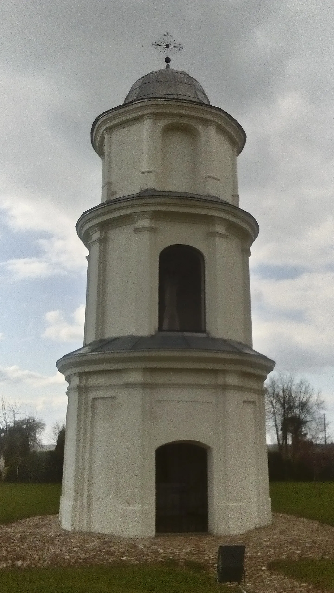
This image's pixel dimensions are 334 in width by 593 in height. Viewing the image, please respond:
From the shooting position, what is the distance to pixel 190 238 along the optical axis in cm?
1429

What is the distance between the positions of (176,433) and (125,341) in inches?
103

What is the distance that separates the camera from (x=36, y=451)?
141 ft

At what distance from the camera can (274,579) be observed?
9062 millimetres

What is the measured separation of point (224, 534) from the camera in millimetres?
12062

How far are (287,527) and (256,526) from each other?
1.03 metres

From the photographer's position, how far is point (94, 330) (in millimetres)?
14430

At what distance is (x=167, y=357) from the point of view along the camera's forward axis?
40.9 ft

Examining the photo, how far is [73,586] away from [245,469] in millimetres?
5826

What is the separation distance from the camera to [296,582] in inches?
351

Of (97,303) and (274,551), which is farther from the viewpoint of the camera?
(97,303)

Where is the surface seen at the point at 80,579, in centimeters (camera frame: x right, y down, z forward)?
(-146, 480, 880)

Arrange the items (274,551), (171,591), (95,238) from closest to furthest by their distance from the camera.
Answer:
(171,591), (274,551), (95,238)

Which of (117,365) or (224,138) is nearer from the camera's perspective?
(117,365)

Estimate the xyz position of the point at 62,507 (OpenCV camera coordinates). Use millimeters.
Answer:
(-2718, 5518, 13594)

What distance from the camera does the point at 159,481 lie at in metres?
13.0

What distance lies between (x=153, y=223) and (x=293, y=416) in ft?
134

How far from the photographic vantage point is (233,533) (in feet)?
39.8

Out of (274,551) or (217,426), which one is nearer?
(274,551)

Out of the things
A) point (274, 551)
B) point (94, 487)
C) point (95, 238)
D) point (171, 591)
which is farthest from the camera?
point (95, 238)

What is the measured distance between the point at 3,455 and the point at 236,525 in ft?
129

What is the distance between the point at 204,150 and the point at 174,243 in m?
3.24

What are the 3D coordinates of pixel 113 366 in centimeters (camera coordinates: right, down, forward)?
(-131, 171, 1278)
